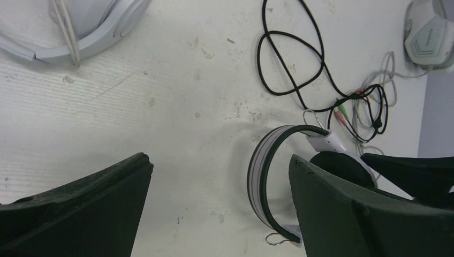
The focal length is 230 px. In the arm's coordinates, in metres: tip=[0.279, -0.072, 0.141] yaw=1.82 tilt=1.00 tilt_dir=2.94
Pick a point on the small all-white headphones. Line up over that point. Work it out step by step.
Small all-white headphones: pixel (104, 19)
Going straight down, the gripper lands at: (155, 143)
Offset right in the image ≈ -0.058 m
Offset up in the image ≈ 0.101 m
Image right, in the arm's axes = (cos(yaw), sin(yaw)) = (cos(1.82), sin(1.82)) = (-0.247, 0.969)
Image up, in the arm's axes = (-sin(yaw), cos(yaw)) = (-0.969, -0.247)
Move = offset right × image right + offset up × image up = -0.058 × (-0.247, 0.969) + 0.101 × (-0.969, -0.247) = (-0.084, -0.081) m
Target = tip + move = (0.279, -0.072) + (-0.084, -0.081) = (0.195, -0.153) m
Length of the move = √((-0.084)² + (-0.081)²) = 0.117 m
Already lined up (within 0.02 m)? 0.117 ≥ 0.02, so no
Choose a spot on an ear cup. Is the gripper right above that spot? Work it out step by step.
Ear cup: pixel (336, 163)
Going straight down, the gripper lands at: (155, 143)
Offset right in the image ≈ 0.215 m
Offset up in the image ≈ -0.029 m
Image right, in the arm's axes = (cos(yaw), sin(yaw)) = (cos(1.82), sin(1.82)) = (-0.247, 0.969)
Image up, in the arm's axes = (-sin(yaw), cos(yaw)) = (-0.969, -0.247)
Move = offset right × image right + offset up × image up = 0.215 × (-0.247, 0.969) + (-0.029) × (-0.969, -0.247) = (-0.025, 0.215) m
Target = tip + move = (0.279, -0.072) + (-0.025, 0.215) = (0.254, 0.143) m
Length of the move = √((-0.025)² + 0.215²) = 0.216 m
Lined up (within 0.02 m)? 0.216 ≥ 0.02, so no
